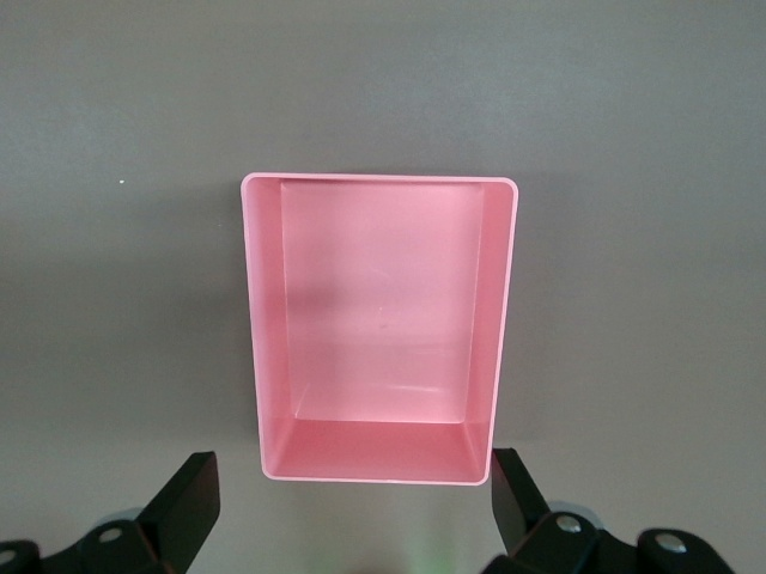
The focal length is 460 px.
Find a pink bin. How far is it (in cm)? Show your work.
Pixel: (378, 274)
Edges: (373, 481), (379, 176)
Span in pixels = √((379 - 373)² + (481 - 176)²) = 305 px
Physical span ≈ 32.4 cm
Depth = focal length · physical span / span in pixels = 460 · 32.4 / 305 = 48.9 cm
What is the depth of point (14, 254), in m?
0.521
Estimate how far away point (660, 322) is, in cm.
53.1
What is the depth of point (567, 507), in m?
0.614
